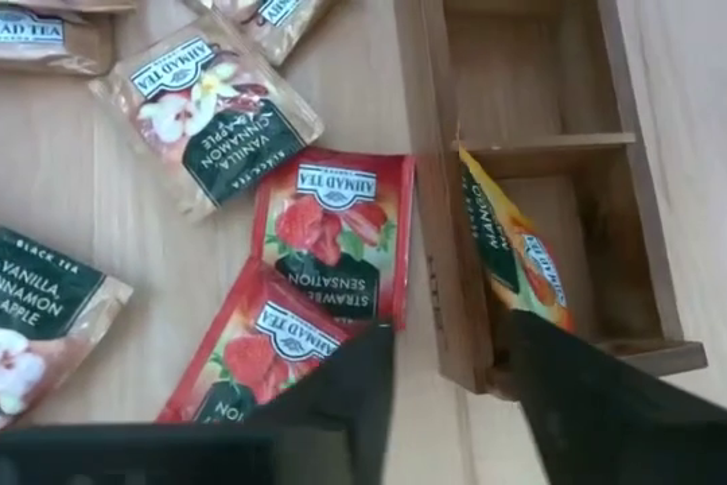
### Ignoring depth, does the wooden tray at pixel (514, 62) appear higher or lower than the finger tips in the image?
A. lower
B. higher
B

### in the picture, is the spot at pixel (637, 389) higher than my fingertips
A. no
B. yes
A

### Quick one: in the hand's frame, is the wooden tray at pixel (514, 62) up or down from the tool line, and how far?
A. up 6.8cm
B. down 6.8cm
A

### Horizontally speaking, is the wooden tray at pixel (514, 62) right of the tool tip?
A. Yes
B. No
A

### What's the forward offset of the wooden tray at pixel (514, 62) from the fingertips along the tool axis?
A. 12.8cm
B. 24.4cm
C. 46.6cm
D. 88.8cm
A

